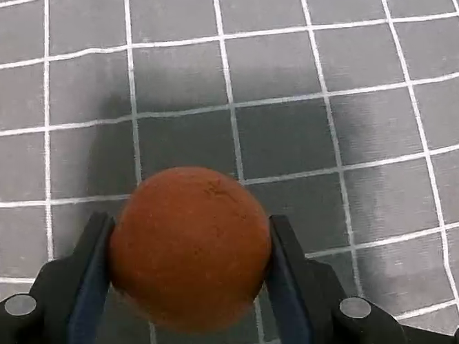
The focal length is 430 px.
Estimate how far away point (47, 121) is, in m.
0.178
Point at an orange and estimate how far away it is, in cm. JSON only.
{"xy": [191, 236], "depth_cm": 9.2}
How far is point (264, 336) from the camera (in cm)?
14.4
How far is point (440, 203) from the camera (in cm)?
15.1
